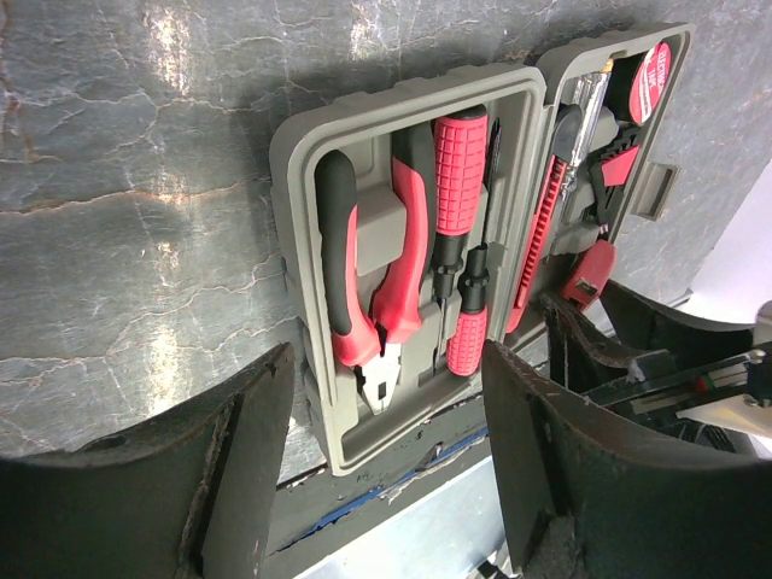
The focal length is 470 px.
> What's the approach distance from the fingertips to the pliers near 407,281? Use a full sentence.
The forward distance from the fingertips along the approach axis to the pliers near 407,281 is 5 cm.
> Tell me the distance between the camera and the moulded grey plastic case near 293,133. Use a full sentence.
Looking through the camera, the moulded grey plastic case near 293,133 is about 14 cm away.
> gripper axis vs the pliers near 407,281: inside 1.5 cm?
nope
> My fingers vs the moulded grey plastic case near 293,133: how far apart, left to right? Use a full sentence.
Compared with the fingertips, the moulded grey plastic case near 293,133 sits off to the side by 3 cm to the left.
